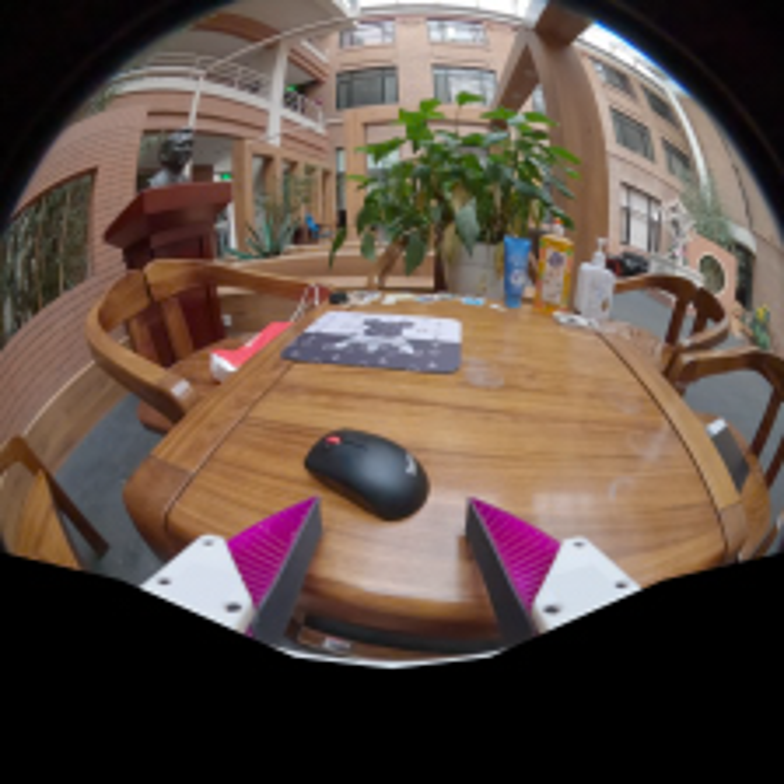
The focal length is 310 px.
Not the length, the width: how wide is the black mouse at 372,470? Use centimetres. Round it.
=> About 5 cm.
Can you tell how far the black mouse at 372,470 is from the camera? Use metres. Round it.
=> About 0.21 m.
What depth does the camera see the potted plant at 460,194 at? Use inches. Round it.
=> About 34 in.
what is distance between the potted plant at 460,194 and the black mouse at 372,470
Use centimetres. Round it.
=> About 102 cm.
